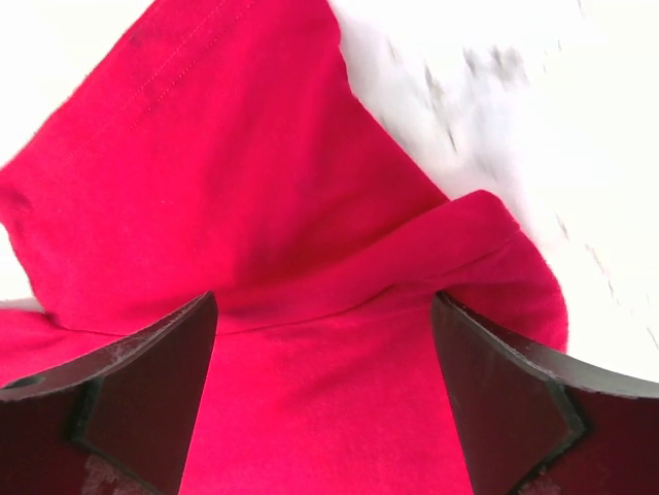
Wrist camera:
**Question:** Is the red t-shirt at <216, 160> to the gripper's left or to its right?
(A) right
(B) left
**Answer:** (B) left

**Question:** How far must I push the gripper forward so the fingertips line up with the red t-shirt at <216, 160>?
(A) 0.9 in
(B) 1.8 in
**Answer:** (B) 1.8 in

